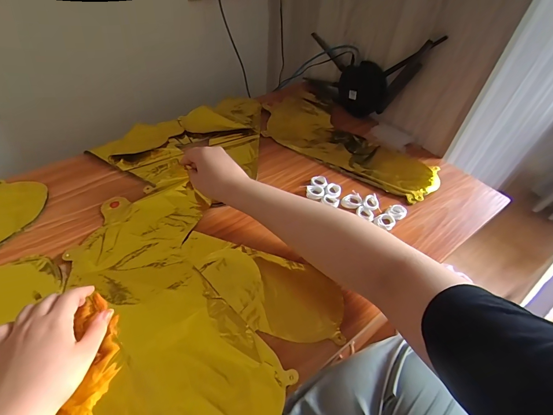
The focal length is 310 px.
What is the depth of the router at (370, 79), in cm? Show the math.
Opposite edges: (311, 34), (447, 38)
Actual size ≈ 30.5 cm
Size in the image = √((447 − 311)² + (38 − 34)²) = 136 px
Depth = focal length × actual size ÷ size in the image = 310 × 30.5 ÷ 136 = 69.5 cm
